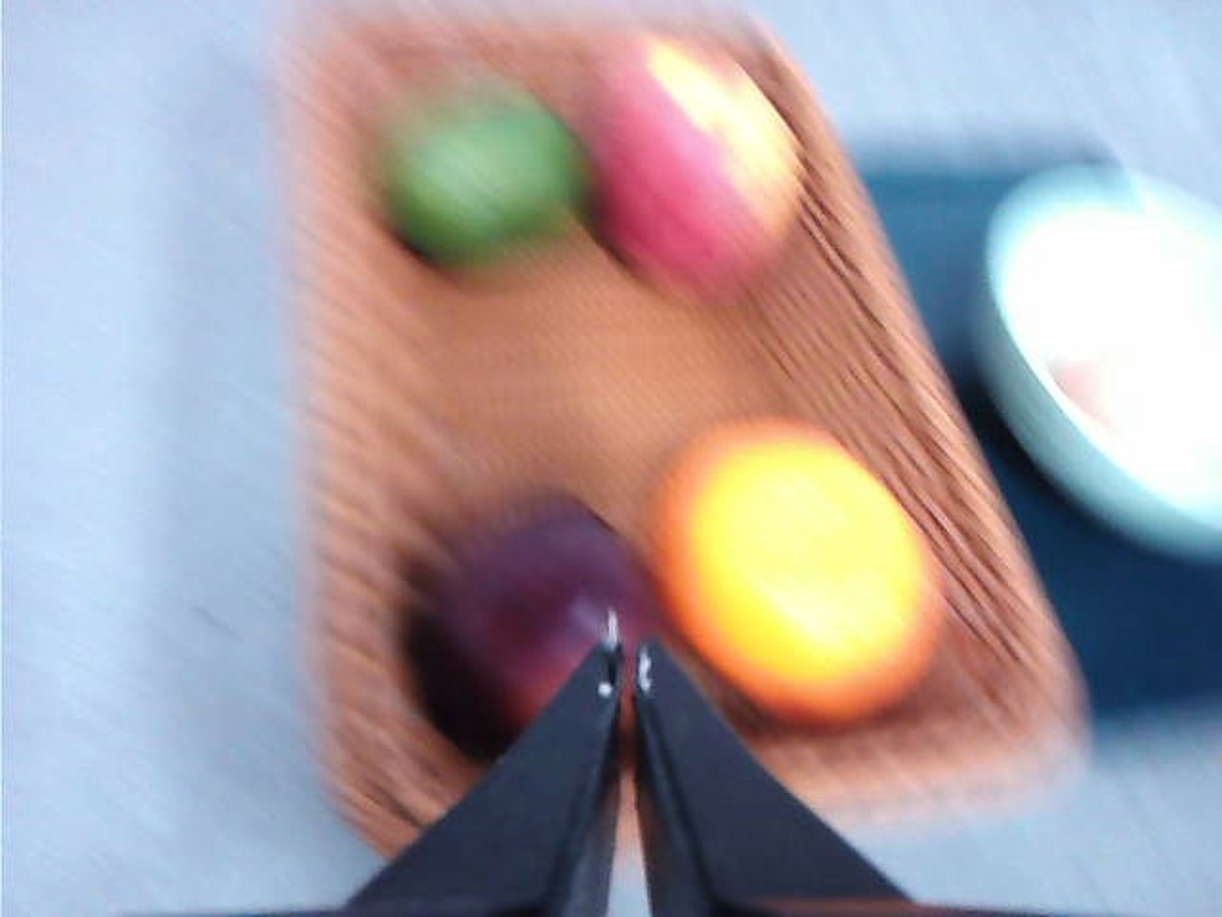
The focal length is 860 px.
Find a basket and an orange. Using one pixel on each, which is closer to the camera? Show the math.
Basket: pixel (468, 396), depth ≈ 31.5 cm
Orange: pixel (795, 572), depth ≈ 23.6 cm
Compare the depths: 23.6 < 31.5
Closer to the camera: orange
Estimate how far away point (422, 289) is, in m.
0.33
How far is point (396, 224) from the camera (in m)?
0.31
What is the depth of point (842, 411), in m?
0.31
